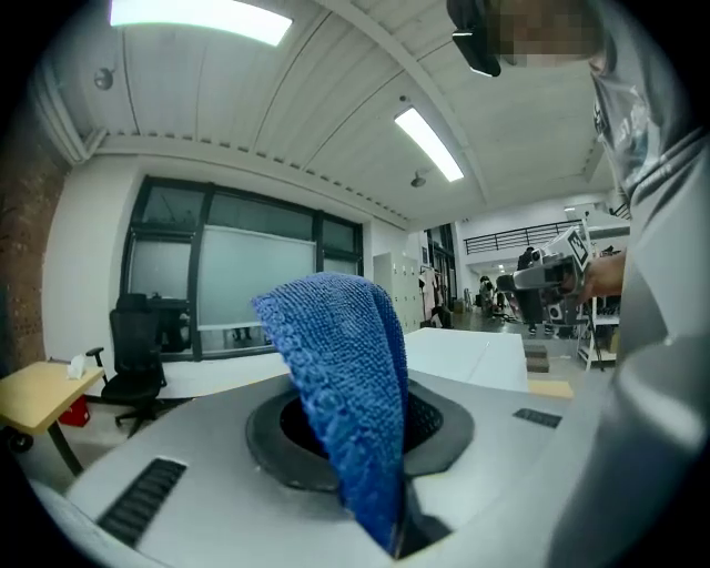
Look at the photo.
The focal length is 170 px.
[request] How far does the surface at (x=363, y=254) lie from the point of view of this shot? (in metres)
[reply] Approx. 3.18 m
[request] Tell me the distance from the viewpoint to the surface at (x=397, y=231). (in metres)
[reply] Approx. 3.57 m
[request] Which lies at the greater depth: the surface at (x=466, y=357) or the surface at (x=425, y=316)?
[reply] The surface at (x=425, y=316)
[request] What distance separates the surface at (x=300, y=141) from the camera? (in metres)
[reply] Approx. 1.55 m
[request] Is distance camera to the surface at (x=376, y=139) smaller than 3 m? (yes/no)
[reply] Yes
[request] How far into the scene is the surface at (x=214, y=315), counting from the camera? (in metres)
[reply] Approx. 1.65 m
